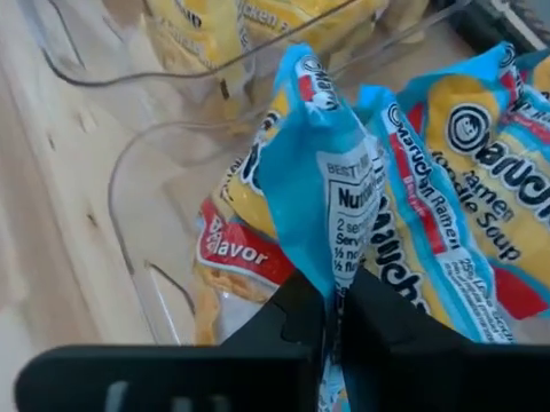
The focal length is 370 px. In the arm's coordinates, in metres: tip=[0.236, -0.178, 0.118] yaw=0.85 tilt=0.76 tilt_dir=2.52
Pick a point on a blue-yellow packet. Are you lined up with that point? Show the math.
Blue-yellow packet: pixel (314, 172)
Going straight down, the gripper lands at: (324, 270)
Gap right in the image ≈ -0.002 m
Gap up in the image ≈ 0.014 m
Image right, in the arm's axes = (cos(yaw), sin(yaw)) = (cos(0.85), sin(0.85)) = (0.660, 0.751)
Image up, in the arm's axes = (-sin(yaw), cos(yaw)) = (-0.751, 0.660)
Move = gap right × image right + gap up × image up = -0.002 × (0.660, 0.751) + 0.014 × (-0.751, 0.660) = (-0.012, 0.008) m
Goal = tip + move = (0.236, -0.178) + (-0.012, 0.008) = (0.224, -0.170) m
Length of the move = √((-0.012)² + 0.008²) = 0.014 m
Lined up (within 0.02 m)? 0.014 < 0.02, so yes
